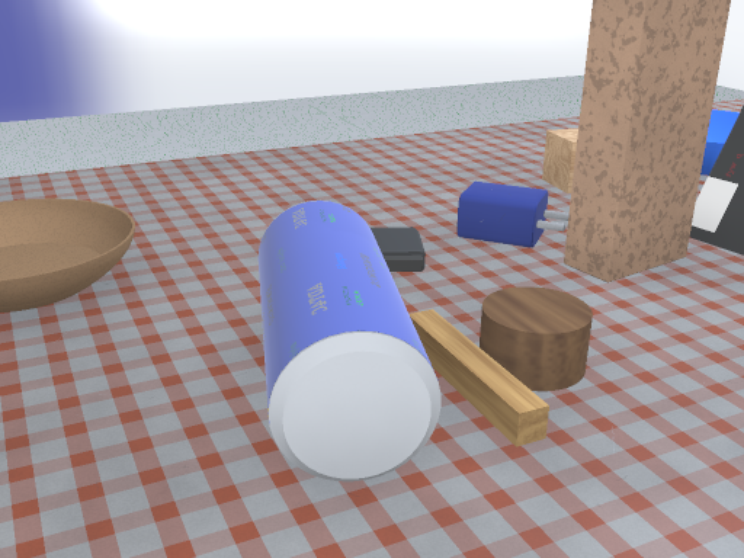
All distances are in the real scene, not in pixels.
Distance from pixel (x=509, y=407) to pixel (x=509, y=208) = 18.5 centimetres
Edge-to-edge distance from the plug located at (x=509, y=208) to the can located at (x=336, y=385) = 10.0 centimetres
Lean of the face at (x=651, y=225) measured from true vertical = 0 degrees
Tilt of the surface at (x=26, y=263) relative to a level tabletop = 0 degrees
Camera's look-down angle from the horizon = 23 degrees
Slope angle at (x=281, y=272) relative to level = 46 degrees
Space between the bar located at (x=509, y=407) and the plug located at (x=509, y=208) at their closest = 11.8 centimetres
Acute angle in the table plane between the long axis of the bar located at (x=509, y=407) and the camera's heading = 25 degrees
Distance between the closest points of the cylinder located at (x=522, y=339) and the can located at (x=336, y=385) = 3.2 centimetres
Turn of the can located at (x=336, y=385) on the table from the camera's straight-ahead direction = 9 degrees
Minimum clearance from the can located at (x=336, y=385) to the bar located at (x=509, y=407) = 1.0 centimetres
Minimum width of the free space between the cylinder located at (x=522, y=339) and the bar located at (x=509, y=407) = 0.5 centimetres
